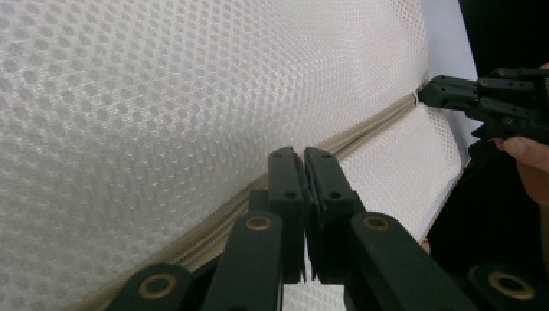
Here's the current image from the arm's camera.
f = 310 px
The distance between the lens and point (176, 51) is 11.3 cm.
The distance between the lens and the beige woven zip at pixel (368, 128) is 20.5 cm.
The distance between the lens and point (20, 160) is 7.9 cm.
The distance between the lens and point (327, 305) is 15.5 cm.
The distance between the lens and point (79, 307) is 8.7 cm.
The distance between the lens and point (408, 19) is 25.7 cm.
